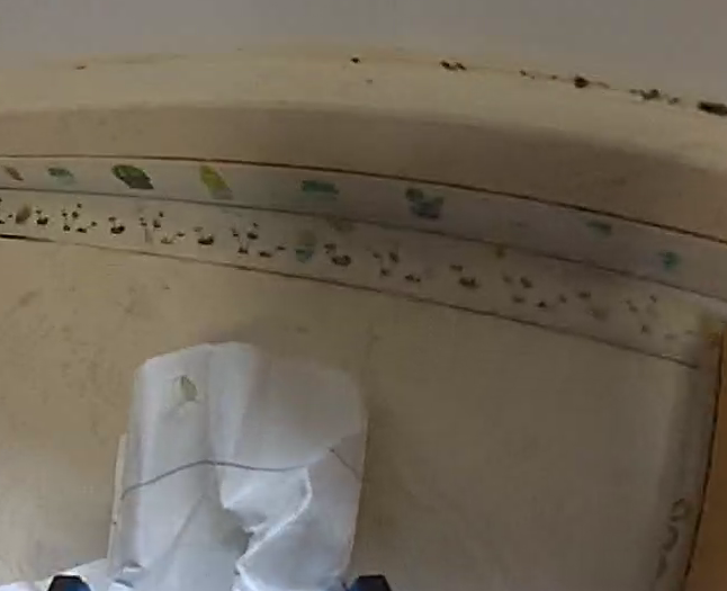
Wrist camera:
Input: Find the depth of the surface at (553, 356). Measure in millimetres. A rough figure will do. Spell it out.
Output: One hundred thirty-four millimetres
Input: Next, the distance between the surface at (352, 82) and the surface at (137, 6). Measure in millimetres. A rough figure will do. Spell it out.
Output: Forty-seven millimetres
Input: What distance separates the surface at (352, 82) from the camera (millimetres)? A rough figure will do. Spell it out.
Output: One hundred twenty-nine millimetres
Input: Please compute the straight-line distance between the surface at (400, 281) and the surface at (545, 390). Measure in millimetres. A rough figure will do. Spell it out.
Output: Thirty-eight millimetres
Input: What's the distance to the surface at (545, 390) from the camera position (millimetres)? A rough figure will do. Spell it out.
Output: One hundred thirty-one millimetres
